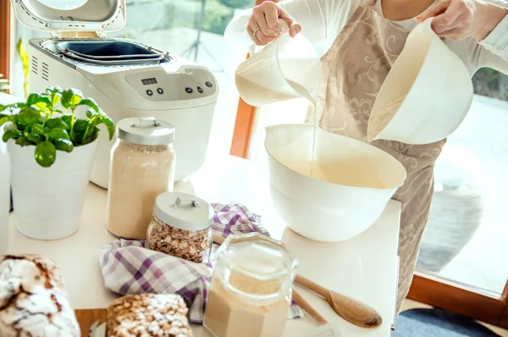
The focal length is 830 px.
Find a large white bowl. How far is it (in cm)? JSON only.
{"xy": [333, 196], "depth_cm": 141.2}
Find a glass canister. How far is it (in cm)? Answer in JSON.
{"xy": [139, 174], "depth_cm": 138.5}
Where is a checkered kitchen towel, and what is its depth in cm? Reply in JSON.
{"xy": [172, 269], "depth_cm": 127.5}
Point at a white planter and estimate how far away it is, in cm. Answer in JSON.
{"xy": [49, 190], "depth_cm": 132.1}
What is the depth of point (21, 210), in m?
1.352
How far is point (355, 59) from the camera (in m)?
1.781
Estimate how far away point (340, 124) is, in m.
1.834
